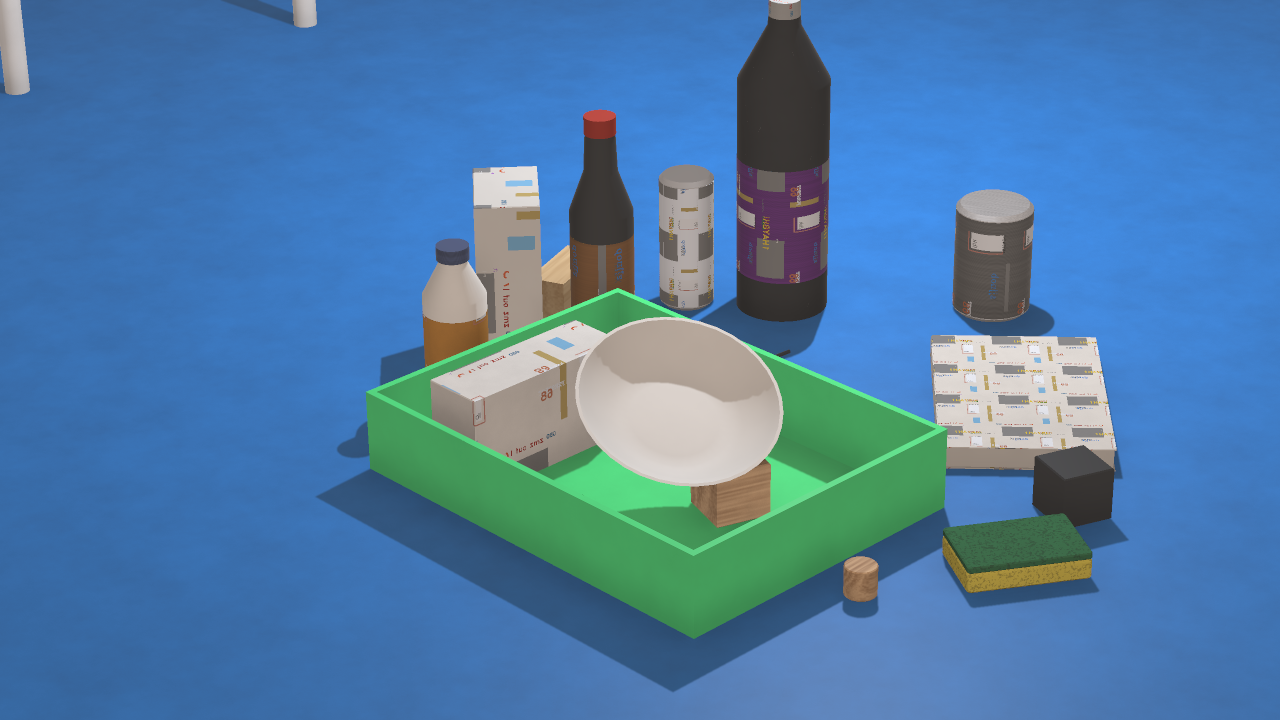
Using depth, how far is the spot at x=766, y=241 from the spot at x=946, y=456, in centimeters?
34

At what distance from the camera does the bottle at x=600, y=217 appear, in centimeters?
271

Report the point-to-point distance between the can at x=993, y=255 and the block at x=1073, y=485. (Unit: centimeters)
40

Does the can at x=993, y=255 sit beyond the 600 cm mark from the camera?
no

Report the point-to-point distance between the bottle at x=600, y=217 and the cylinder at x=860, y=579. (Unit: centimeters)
51

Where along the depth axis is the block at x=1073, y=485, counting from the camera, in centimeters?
245

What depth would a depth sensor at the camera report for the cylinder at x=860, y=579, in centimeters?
236

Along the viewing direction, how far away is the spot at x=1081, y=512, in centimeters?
247

